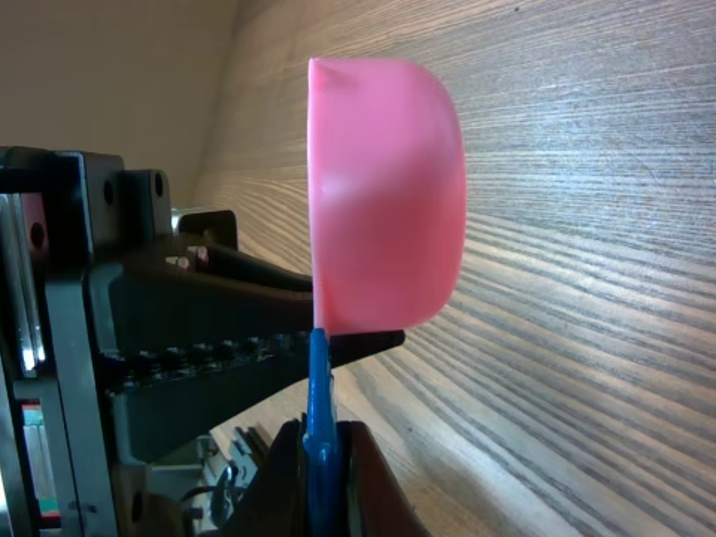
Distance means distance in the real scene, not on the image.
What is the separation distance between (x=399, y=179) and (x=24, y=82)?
0.714 metres

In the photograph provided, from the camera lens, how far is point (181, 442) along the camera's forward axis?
115mm

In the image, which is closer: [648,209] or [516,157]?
[648,209]

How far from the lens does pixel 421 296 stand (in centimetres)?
10.5

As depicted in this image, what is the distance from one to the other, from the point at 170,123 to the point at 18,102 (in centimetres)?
19.6

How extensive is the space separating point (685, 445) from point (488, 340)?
9.5 cm

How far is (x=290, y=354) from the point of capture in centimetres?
12.0

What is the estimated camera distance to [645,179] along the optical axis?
20.9cm

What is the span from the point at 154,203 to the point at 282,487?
0.107m

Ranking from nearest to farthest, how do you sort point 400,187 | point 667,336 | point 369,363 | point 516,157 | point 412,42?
point 400,187
point 667,336
point 516,157
point 369,363
point 412,42

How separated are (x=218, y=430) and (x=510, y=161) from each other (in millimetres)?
421

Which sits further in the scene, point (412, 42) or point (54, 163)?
point (412, 42)

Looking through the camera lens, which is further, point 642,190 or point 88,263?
point 642,190

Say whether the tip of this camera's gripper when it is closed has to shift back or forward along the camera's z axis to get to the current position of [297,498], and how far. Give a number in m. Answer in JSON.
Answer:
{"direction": "back", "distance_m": 0.030}

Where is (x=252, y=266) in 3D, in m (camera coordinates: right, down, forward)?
(-0.033, -0.001, 0.148)

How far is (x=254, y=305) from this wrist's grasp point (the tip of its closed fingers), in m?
0.037

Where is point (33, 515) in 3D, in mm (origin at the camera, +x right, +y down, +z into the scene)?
(-78, 59, 110)

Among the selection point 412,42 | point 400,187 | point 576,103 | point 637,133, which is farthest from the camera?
point 412,42

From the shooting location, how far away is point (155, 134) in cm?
70.0

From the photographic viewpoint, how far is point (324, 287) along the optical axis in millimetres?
101

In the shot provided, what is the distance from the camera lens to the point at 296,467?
72mm

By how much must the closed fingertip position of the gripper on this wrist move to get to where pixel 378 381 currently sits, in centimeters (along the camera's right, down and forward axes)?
(1.9, 4.0, 22.7)

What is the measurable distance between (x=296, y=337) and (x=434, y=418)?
0.183 metres

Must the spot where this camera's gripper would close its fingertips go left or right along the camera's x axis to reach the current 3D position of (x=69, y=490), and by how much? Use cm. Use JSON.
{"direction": "left", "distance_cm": 6.1}

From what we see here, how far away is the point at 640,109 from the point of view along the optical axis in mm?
215

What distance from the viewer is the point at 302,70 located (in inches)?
19.72

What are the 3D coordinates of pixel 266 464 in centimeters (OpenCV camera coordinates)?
(-1.4, 3.0, 7.2)
